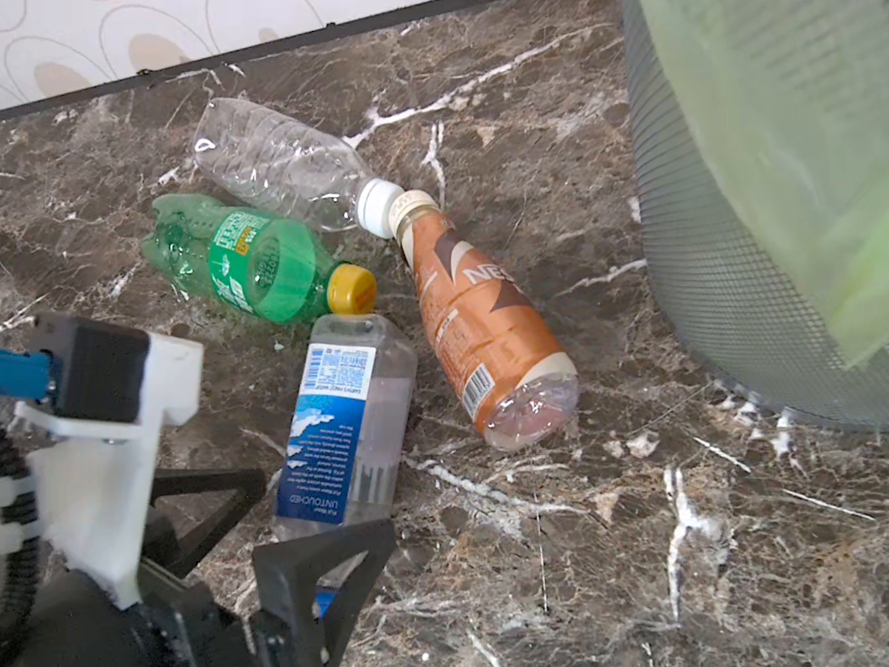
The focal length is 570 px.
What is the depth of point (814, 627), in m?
0.26
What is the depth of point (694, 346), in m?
0.29
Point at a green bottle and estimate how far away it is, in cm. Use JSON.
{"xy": [248, 256], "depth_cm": 33.3}
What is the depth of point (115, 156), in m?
0.48
